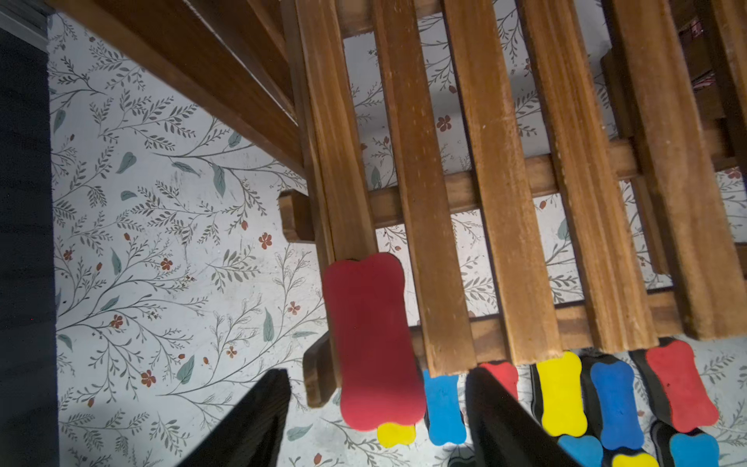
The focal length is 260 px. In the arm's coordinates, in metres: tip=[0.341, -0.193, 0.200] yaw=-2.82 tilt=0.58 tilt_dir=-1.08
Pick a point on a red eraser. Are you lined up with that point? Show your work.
Red eraser: at (382, 396)
Where the gripper would land: (376, 366)
Gap right in the picture ≈ 0.002 m
Gap up in the picture ≈ -0.011 m
Picture right, in the arm's axes = (cos(yaw), sin(yaw)) = (cos(-2.82), sin(-2.82)) = (-0.949, -0.316)
Picture up, in the arm's axes = (-sin(yaw), cos(yaw)) = (0.316, -0.949)
Move = gap right × picture right + gap up × picture up = 0.002 × (-0.949, -0.316) + (-0.011) × (0.316, -0.949) = (-0.005, 0.010) m
Target = tip + move = (0.341, -0.193) + (-0.005, 0.010) = (0.336, -0.183) m
Distance to move = √((-0.005)² + 0.010²) = 0.011 m
Lined up (within 0.02 m)? 0.011 < 0.02, so yes
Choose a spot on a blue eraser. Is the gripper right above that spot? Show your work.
Blue eraser: at (447, 430)
Where the gripper would land: (376, 366)
Gap right in the picture ≈ 0.052 m
Gap up in the picture ≈ -0.110 m
Picture right, in the arm's axes = (cos(yaw), sin(yaw)) = (cos(-2.82), sin(-2.82)) = (-0.949, -0.316)
Picture up, in the arm's axes = (-sin(yaw), cos(yaw)) = (0.316, -0.949)
Move = gap right × picture right + gap up × picture up = 0.052 × (-0.949, -0.316) + (-0.110) × (0.316, -0.949) = (-0.084, 0.088) m
Target = tip + move = (0.341, -0.193) + (-0.084, 0.088) = (0.257, -0.105) m
Distance to move = √((-0.084)² + 0.088²) = 0.122 m
Lined up (within 0.02 m)? 0.122 ≥ 0.02, so no
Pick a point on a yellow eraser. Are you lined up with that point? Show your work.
Yellow eraser: at (564, 419)
Where the gripper would land: (376, 366)
Gap right in the picture ≈ 0.155 m
Gap up in the picture ≈ -0.094 m
Picture right, in the arm's axes = (cos(yaw), sin(yaw)) = (cos(-2.82), sin(-2.82)) = (-0.949, -0.316)
Picture up, in the arm's axes = (-sin(yaw), cos(yaw)) = (0.316, -0.949)
Move = gap right × picture right + gap up × picture up = 0.155 × (-0.949, -0.316) + (-0.094) × (0.316, -0.949) = (-0.177, 0.040) m
Target = tip + move = (0.341, -0.193) + (-0.177, 0.040) = (0.164, -0.153) m
Distance to move = √((-0.177)² + 0.040²) = 0.181 m
Lined up (within 0.02 m)? 0.181 ≥ 0.02, so no
